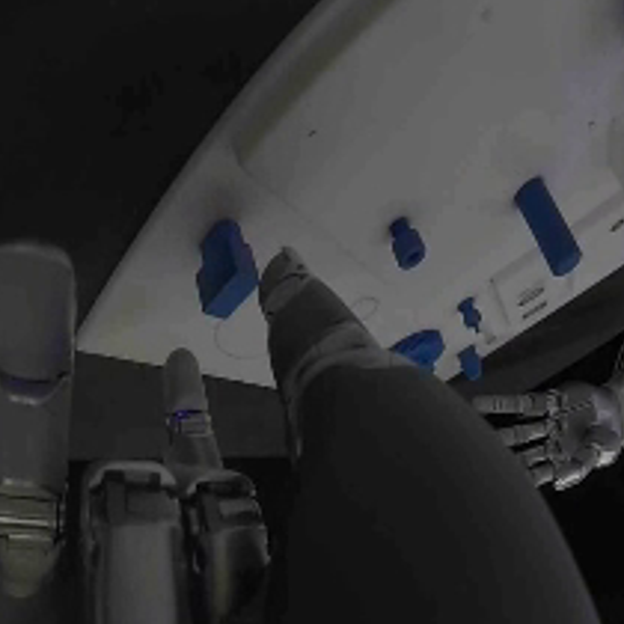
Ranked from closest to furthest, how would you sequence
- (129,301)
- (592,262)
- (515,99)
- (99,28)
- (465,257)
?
1. (99,28)
2. (515,99)
3. (129,301)
4. (465,257)
5. (592,262)

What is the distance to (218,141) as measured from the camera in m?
0.13

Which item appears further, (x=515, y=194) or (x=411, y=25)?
(x=515, y=194)

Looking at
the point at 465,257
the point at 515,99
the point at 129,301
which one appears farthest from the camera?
the point at 465,257

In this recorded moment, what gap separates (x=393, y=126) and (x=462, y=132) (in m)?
0.03

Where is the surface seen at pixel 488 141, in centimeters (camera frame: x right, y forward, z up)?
(7.1, 15.2, 5.7)

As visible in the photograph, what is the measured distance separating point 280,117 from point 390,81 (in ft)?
0.12

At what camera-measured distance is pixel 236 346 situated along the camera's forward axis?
9.10 inches

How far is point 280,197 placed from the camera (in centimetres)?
14.0

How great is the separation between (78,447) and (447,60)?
295mm

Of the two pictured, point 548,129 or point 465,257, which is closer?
point 548,129

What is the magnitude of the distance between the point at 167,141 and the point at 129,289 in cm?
6.0

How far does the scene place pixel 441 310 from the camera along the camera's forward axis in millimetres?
298

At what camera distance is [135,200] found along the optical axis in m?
0.14

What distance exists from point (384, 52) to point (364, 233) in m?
0.07

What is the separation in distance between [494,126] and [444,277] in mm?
91

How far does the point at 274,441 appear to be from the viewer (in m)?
0.40

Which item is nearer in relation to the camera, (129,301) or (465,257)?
(129,301)

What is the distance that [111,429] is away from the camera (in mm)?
256

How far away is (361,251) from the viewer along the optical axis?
181 mm

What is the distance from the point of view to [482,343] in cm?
39.3

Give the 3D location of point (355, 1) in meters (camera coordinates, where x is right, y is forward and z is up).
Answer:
(0.014, 0.109, 0.075)

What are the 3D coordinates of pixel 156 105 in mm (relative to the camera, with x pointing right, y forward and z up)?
(-48, 118, 55)
